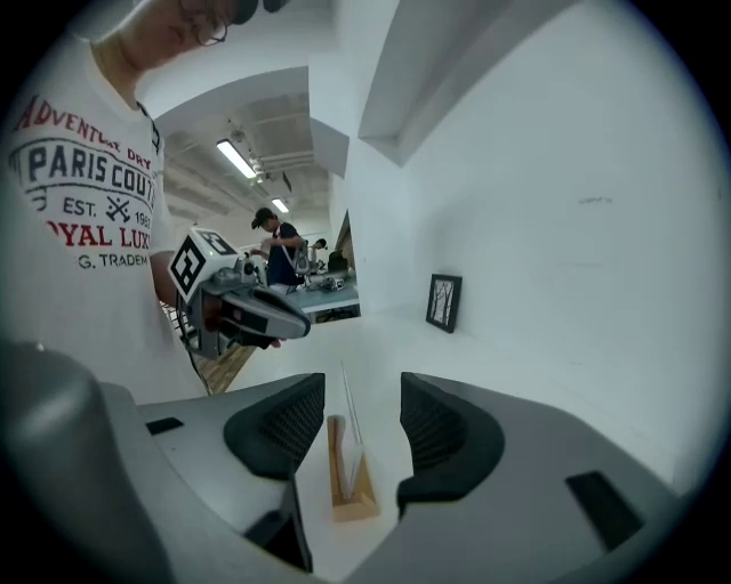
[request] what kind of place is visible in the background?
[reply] an indoor workshop or lab
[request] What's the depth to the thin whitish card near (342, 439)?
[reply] 0.191 m
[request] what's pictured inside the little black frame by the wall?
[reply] bare, dark tree shapes
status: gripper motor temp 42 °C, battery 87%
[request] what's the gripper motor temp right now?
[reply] The gripper motor is at 42 °C.
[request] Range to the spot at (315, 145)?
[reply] 0.712 m
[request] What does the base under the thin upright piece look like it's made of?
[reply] It looks like light brown wood.
